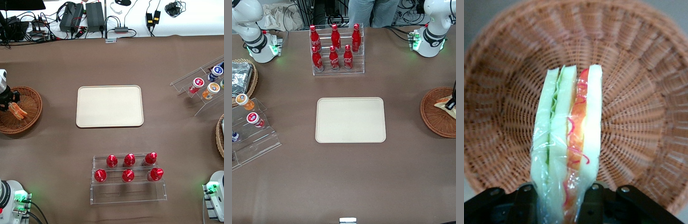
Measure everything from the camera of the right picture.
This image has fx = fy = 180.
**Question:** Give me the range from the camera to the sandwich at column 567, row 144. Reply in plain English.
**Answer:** The camera is 12 centimetres from the sandwich at column 567, row 144.

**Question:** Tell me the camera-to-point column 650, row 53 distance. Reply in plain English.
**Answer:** It's about 20 centimetres away.

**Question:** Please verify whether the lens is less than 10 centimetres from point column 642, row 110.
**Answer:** No.

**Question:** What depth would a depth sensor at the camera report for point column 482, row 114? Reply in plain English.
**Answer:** 23 centimetres or so.

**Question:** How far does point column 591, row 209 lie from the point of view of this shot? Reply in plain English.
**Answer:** I'd estimate 9 centimetres.

